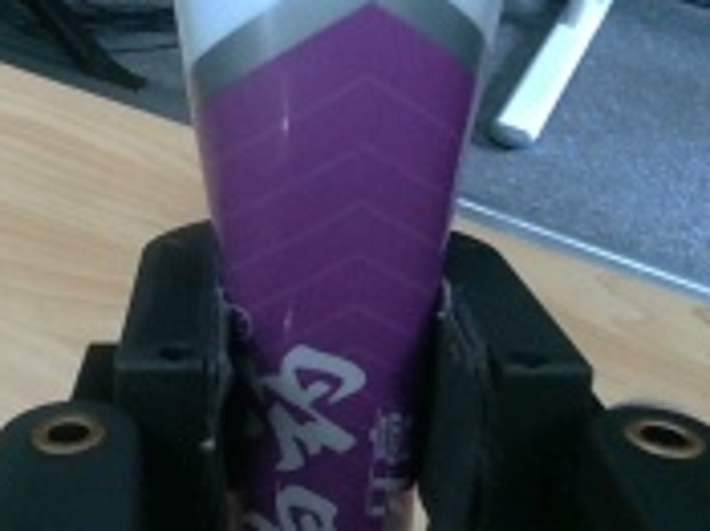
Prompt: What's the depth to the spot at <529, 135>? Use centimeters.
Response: 140.1 centimeters

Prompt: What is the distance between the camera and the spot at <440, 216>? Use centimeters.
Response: 8.5 centimeters

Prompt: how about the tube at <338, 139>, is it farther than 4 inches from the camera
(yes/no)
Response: No

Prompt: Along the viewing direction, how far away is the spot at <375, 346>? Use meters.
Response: 0.085 meters

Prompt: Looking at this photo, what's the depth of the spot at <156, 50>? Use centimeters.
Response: 153.4 centimeters

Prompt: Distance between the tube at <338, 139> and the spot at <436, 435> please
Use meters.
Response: 0.032 meters

